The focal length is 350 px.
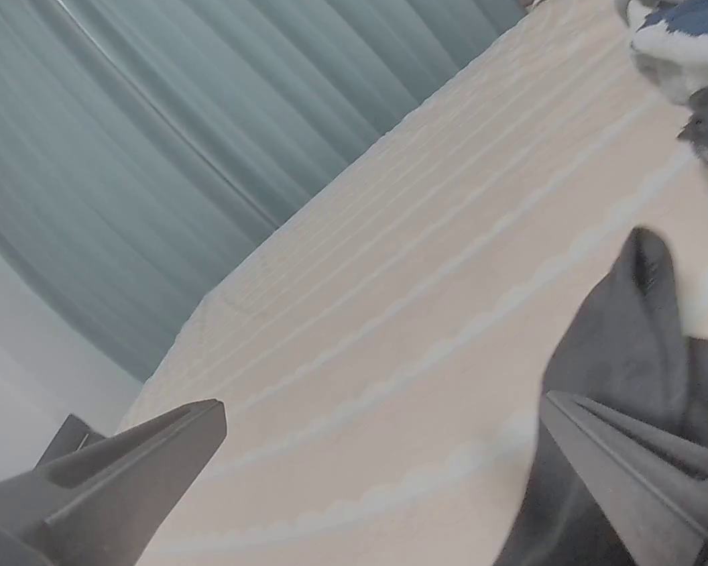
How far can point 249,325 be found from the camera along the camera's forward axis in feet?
1.943

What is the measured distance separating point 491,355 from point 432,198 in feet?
0.814

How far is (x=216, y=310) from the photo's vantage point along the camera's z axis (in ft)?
3.090

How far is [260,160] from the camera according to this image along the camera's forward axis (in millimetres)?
1344

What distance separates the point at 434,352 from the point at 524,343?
0.210 feet

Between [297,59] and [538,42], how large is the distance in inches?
36.46

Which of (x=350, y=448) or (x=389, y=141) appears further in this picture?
(x=389, y=141)

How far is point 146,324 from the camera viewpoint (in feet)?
6.218

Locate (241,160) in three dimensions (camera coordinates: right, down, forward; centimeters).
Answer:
(-47.3, -49.4, 134.7)

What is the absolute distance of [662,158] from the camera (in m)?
0.163

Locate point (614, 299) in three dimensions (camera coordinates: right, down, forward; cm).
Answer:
(12.0, 1.1, 13.8)

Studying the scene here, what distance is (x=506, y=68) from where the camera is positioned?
0.529m

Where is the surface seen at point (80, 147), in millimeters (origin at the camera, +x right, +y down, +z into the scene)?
(-1310, -586, 1315)

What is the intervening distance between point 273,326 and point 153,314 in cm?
170.1

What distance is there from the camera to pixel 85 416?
1.815 m

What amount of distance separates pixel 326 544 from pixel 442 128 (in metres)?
0.594

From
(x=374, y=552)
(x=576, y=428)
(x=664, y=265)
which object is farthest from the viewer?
(x=374, y=552)

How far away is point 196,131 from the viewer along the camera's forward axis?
1285 mm

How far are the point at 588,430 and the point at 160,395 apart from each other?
863 mm

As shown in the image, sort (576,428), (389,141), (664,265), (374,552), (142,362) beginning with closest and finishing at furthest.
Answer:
1. (576,428)
2. (664,265)
3. (374,552)
4. (389,141)
5. (142,362)

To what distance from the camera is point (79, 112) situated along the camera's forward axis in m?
1.222

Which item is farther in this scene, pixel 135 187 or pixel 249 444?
pixel 135 187

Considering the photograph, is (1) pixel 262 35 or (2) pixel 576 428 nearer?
(2) pixel 576 428
